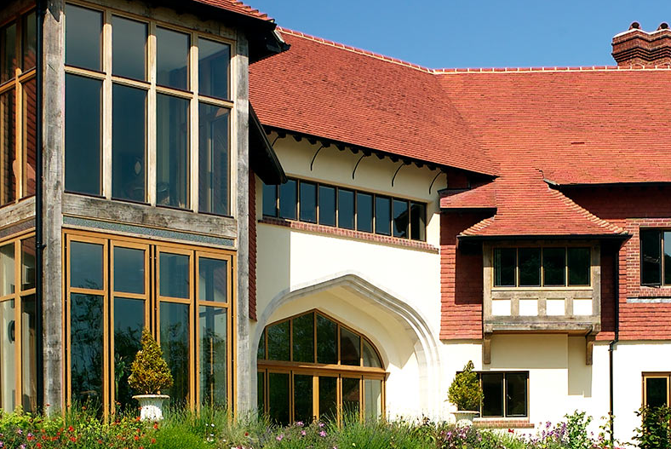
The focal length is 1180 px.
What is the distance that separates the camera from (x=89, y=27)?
1492 centimetres

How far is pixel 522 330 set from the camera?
21494 mm

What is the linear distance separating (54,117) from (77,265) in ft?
5.97

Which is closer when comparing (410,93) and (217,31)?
(217,31)

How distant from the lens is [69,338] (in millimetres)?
13952

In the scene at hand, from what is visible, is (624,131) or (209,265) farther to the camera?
(624,131)

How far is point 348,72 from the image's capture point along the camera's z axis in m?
23.3

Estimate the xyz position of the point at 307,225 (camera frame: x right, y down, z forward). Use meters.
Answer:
(-0.46, 0.02, 19.94)

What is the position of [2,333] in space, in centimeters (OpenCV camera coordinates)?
(-429, 141, 1516)

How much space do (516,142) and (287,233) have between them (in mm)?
6651

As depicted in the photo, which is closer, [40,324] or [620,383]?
[40,324]

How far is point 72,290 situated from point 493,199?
10.3 meters

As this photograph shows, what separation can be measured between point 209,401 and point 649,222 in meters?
11.4

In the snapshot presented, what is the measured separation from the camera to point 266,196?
1964 cm

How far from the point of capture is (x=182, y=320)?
1499 cm

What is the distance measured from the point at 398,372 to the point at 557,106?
7.02 meters

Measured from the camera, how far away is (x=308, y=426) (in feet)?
47.0

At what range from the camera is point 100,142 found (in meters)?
14.8

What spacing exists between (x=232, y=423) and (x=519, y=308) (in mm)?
8902

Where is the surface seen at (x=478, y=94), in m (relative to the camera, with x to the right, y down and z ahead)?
(3.09, -2.79, 25.72)

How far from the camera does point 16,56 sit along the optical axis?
1551cm
